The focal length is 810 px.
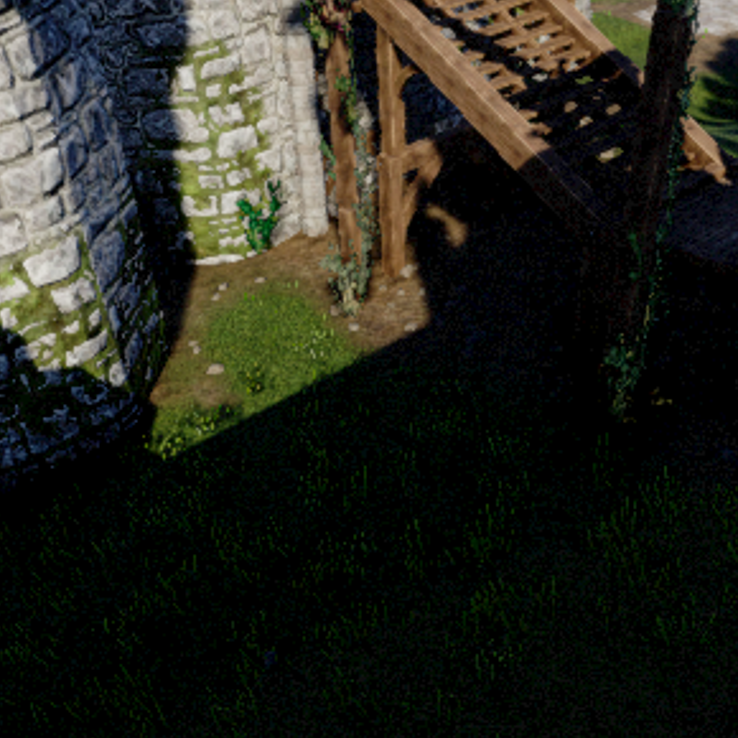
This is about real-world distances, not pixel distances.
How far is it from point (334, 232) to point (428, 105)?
13.9 ft

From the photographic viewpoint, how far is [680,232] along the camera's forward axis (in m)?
13.2

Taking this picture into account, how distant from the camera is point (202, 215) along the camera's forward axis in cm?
1851

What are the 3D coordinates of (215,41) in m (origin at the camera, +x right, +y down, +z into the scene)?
(-3.21, -6.42, 16.64)

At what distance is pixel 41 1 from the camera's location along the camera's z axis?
36.4 ft

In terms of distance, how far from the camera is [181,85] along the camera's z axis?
17.0 meters

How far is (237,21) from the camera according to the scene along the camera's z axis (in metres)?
16.8

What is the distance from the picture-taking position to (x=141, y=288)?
14441mm

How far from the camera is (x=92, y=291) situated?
1253 cm

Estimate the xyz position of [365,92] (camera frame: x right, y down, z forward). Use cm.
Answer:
(-27, -625, 1957)

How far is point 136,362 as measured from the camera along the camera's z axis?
14.1 m

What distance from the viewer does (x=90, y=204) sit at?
1242 cm

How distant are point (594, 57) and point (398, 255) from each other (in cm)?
499

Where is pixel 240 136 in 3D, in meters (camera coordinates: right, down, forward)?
(-2.90, -4.91, 17.81)
